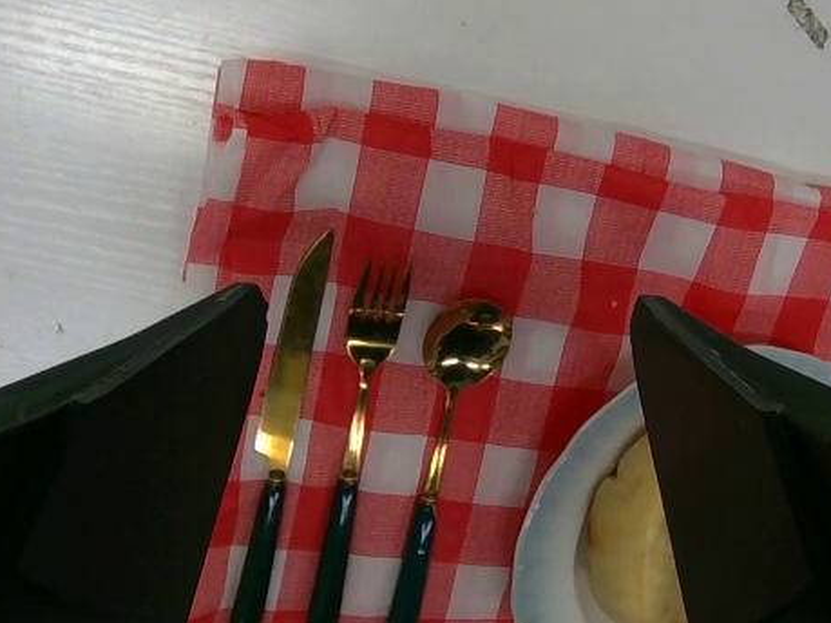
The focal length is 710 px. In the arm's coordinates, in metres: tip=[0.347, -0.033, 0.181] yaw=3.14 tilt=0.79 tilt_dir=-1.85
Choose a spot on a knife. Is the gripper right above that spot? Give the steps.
Knife: pixel (305, 297)
Spot straight below the gripper: (362, 216)
Offset right in the picture ≈ -0.024 m
Offset up in the picture ≈ -0.035 m
Picture right, in the arm's axes = (cos(yaw), sin(yaw)) = (cos(3.14), sin(3.14)) = (-1.000, 0.002)
Picture up, in the arm's axes = (-sin(yaw), cos(yaw)) = (-0.002, -1.000)
Move = offset right · picture right + offset up · picture up = -0.024 · (-1.000, 0.002) + (-0.035) · (-0.002, -1.000) = (0.024, 0.035) m
New position = tip + move = (0.347, -0.033) + (0.024, 0.035) = (0.371, 0.002) m
Length of the move = √(0.024² + 0.035²) = 0.042 m
Lined up (within 0.02 m)? 0.042 ≥ 0.02, so no
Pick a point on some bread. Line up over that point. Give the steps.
Bread: pixel (636, 587)
Spot straight below the gripper: (362, 216)
Offset right in the picture ≈ 0.106 m
Offset up in the picture ≈ -0.155 m
Picture right, in the arm's axes = (cos(yaw), sin(yaw)) = (cos(3.14), sin(3.14)) = (-1.000, 0.002)
Picture up, in the arm's axes = (-sin(yaw), cos(yaw)) = (-0.002, -1.000)
Move = offset right · picture right + offset up · picture up = 0.106 · (-1.000, 0.002) + (-0.155) · (-0.002, -1.000) = (-0.106, 0.155) m
New position = tip + move = (0.347, -0.033) + (-0.106, 0.155) = (0.241, 0.122) m
Length of the move = √((-0.106)² + 0.155²) = 0.188 m
Lined up already (within 0.02 m)? 0.188 ≥ 0.02, so no
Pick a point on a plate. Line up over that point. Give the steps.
Plate: pixel (558, 616)
Spot straight below the gripper: (362, 216)
Offset right in the picture ≈ 0.085 m
Offset up in the picture ≈ -0.189 m
Picture right, in the arm's axes = (cos(yaw), sin(yaw)) = (cos(3.14), sin(3.14)) = (-1.000, 0.002)
Picture up, in the arm's axes = (-sin(yaw), cos(yaw)) = (-0.002, -1.000)
Move = offset right · picture right + offset up · picture up = 0.085 · (-1.000, 0.002) + (-0.189) · (-0.002, -1.000) = (-0.085, 0.189) m
New position = tip + move = (0.347, -0.033) + (-0.085, 0.189) = (0.262, 0.156) m
Length of the move = √((-0.085)² + 0.189²) = 0.207 m
Lined up already (within 0.02 m)? 0.207 ≥ 0.02, so no
